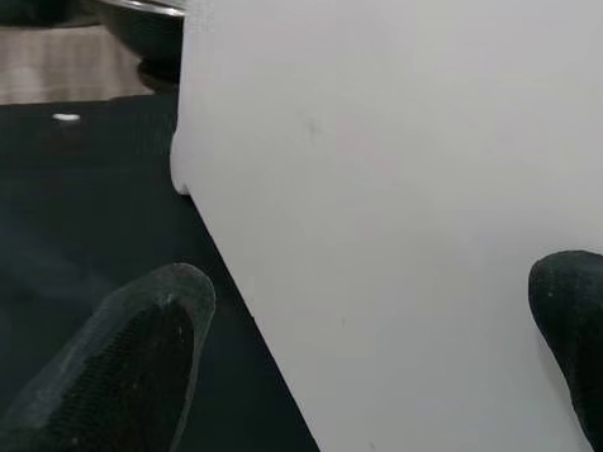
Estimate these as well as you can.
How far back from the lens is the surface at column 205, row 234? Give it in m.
Around 0.405m.

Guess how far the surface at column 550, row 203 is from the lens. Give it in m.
Roughly 0.107m.

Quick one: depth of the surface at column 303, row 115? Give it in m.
Roughly 0.210m.

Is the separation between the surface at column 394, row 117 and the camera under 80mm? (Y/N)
N.

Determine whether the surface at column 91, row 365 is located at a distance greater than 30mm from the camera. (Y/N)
Y.

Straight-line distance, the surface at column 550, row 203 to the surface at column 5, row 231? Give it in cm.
My estimate is 38.0cm.

